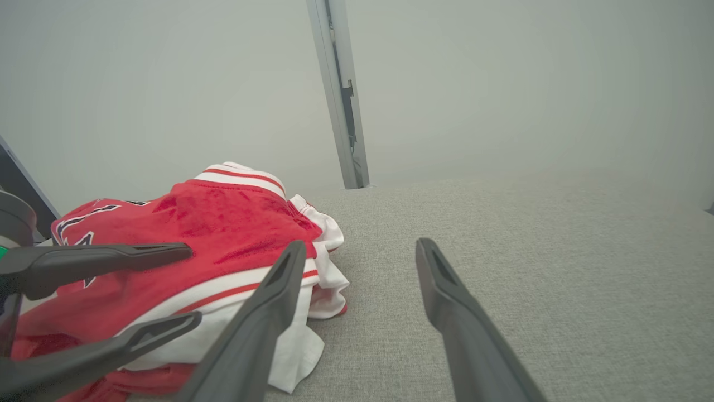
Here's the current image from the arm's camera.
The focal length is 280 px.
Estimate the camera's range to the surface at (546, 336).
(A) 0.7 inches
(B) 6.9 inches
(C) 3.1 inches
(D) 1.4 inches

B

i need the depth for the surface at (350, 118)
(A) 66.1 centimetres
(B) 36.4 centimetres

A

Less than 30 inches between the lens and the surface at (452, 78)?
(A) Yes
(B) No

A

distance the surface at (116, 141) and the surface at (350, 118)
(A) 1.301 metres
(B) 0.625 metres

B

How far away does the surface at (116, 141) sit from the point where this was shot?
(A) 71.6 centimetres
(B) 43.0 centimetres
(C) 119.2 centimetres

A

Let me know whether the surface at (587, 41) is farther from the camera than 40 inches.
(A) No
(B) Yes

A

